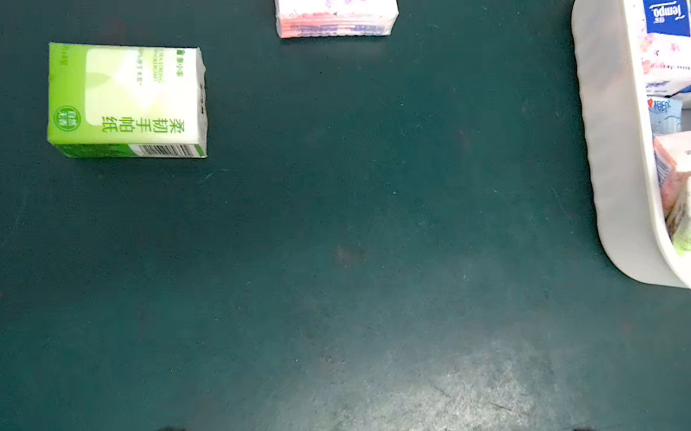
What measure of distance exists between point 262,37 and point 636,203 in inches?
9.98

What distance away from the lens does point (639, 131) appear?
227 mm

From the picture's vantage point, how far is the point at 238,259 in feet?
0.80

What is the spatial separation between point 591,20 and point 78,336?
36.9 centimetres

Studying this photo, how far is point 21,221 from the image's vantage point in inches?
9.20

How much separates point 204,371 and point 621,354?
0.902 feet

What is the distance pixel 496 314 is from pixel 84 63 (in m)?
0.27

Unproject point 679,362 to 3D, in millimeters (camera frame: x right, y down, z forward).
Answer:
(243, 101, 267)

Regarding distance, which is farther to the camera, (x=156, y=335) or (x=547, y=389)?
(x=547, y=389)

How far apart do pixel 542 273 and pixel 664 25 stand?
0.17m

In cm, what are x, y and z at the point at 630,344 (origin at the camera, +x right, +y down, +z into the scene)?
(20.3, 8.6, 26.5)

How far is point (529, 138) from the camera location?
10.96 inches

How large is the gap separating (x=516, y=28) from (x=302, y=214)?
203mm

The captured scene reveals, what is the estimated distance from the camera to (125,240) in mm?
238

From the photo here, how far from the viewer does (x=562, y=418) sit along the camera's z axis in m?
0.25

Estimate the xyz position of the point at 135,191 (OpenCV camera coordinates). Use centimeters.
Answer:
(-11.9, -1.2, 24.3)

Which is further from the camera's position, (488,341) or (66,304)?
(488,341)

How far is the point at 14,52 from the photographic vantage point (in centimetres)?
24.6

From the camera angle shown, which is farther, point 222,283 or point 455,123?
point 455,123

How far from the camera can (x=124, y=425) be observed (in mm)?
224

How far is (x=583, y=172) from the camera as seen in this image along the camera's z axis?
28.0cm
